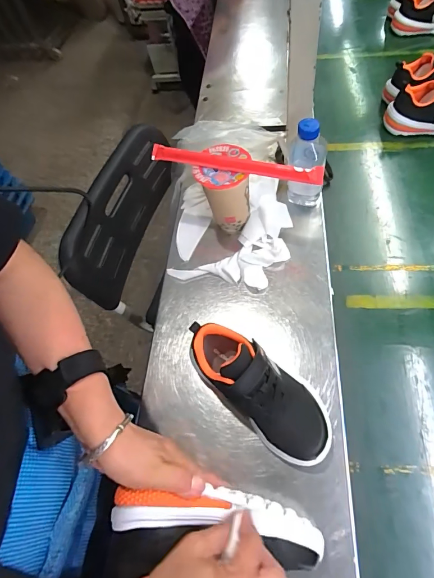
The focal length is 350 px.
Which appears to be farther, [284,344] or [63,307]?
[284,344]

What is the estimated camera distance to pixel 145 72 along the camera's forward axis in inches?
70.97

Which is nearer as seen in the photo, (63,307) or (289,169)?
(63,307)

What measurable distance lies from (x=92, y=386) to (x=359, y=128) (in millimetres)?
740

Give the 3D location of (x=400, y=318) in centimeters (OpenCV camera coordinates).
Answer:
(27.7, 4.0, 52.6)

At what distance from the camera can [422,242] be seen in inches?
22.80

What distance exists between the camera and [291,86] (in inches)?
18.88

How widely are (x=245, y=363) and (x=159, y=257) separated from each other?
3.434ft

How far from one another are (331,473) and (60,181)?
1.733m

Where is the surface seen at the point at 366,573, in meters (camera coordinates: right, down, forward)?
(0.164, 0.298, 0.425)

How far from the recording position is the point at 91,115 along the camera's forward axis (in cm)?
187.7

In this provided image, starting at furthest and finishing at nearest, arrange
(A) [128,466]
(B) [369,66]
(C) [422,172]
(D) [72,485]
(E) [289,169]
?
1. (B) [369,66]
2. (C) [422,172]
3. (E) [289,169]
4. (D) [72,485]
5. (A) [128,466]

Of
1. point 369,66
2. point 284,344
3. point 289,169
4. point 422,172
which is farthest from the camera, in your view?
point 369,66

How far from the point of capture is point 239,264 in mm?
566

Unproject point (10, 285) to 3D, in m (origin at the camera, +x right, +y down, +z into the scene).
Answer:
(-0.188, -0.008, 0.346)

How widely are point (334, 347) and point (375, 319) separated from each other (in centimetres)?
8.5

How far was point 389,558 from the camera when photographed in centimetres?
42.7

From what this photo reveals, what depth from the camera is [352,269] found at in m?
0.572

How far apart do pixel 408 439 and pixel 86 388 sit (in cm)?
39.2

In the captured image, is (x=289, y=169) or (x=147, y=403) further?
(x=147, y=403)

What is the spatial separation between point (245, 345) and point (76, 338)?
0.601 feet

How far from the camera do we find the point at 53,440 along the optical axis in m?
0.389

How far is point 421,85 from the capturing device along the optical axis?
0.617 metres
